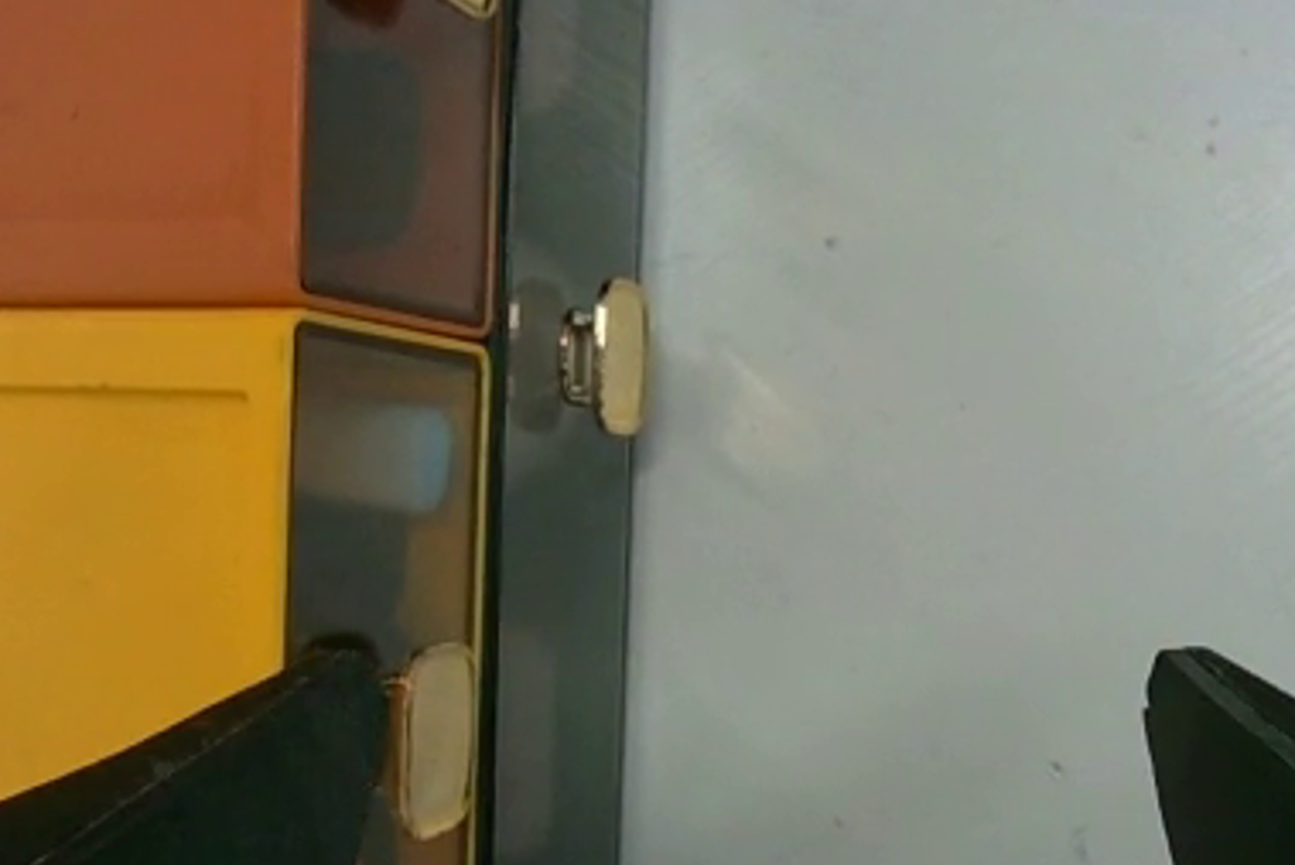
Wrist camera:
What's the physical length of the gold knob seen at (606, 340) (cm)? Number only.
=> 3.2
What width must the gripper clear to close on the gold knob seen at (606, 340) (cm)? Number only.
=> 2.2
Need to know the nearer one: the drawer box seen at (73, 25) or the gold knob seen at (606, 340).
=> drawer box
